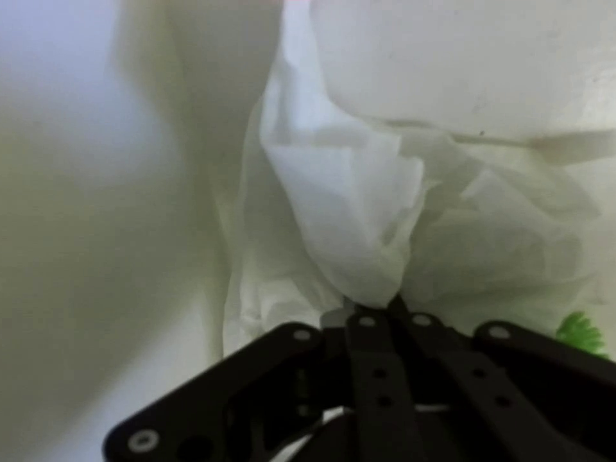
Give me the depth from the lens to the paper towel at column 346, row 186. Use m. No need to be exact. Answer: 0.14 meters.
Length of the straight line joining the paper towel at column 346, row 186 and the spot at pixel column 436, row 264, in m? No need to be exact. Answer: 0.04 meters.
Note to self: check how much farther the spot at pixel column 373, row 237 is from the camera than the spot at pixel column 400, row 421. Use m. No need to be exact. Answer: 0.06 meters.
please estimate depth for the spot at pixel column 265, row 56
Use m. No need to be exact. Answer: 0.15 meters.
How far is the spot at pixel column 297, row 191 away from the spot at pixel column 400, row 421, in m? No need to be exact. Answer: 0.08 meters.
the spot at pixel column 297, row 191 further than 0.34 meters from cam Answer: No.
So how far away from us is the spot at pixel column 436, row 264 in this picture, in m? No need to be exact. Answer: 0.15 meters.
